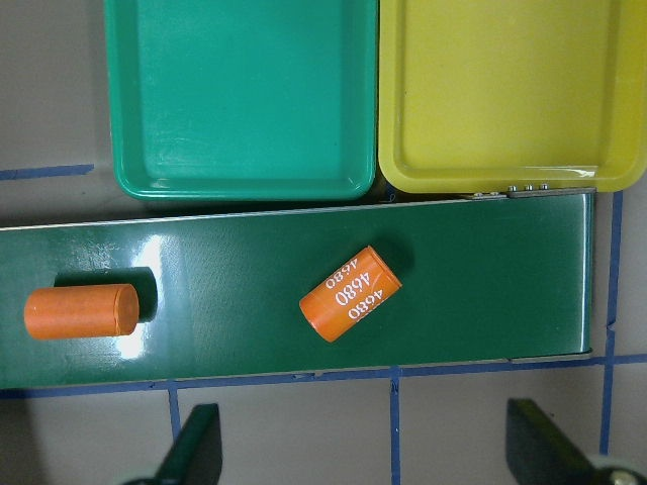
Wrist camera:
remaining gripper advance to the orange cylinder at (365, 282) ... 24.0cm
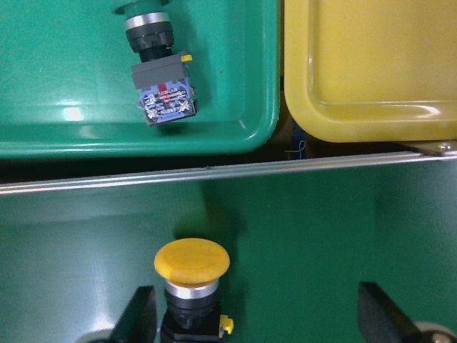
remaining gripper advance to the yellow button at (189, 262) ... 0.8cm
